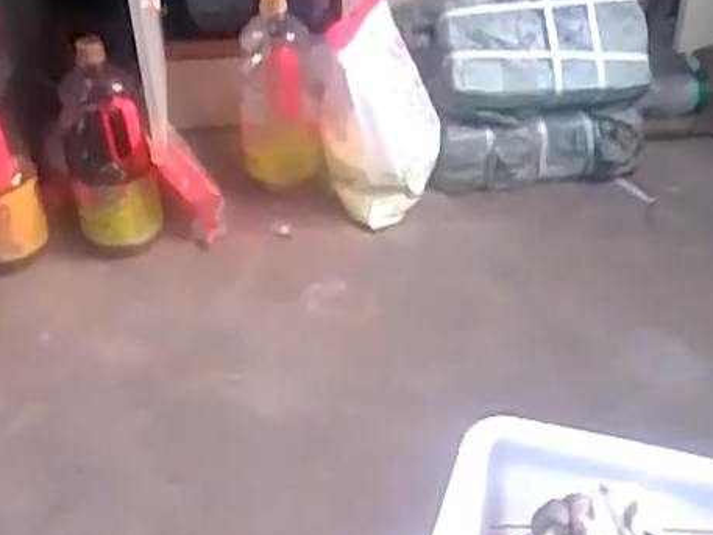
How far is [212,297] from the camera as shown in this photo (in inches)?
47.03

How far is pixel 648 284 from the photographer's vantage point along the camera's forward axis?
1191 millimetres

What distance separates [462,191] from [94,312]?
1.698ft

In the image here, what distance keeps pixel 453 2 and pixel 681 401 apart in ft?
1.92

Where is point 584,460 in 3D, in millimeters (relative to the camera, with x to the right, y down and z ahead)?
(146, 124, 640)

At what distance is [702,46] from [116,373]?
97.1 centimetres

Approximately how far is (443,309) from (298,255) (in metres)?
0.21

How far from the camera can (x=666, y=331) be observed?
1153mm

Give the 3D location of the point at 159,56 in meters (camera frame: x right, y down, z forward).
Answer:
(-0.244, -0.262, 1.272)

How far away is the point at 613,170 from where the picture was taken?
1.36 metres

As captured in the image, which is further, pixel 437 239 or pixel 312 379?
pixel 437 239

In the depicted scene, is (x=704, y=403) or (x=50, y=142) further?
(x=50, y=142)

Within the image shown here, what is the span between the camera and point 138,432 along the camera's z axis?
1122 millimetres

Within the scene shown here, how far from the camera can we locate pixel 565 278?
4.089 ft

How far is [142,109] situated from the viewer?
3.966 feet

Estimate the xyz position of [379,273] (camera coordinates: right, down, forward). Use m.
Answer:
(0.029, 0.008, 1.232)

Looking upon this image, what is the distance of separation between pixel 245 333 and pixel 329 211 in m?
0.25

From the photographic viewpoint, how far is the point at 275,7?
1216mm

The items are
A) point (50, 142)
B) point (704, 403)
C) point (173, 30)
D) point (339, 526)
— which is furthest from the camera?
point (173, 30)

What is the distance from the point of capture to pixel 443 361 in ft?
3.48

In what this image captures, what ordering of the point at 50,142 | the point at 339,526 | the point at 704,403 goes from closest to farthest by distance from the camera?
the point at 339,526 < the point at 704,403 < the point at 50,142

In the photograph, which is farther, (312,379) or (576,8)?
(576,8)

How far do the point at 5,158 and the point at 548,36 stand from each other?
68.5 cm
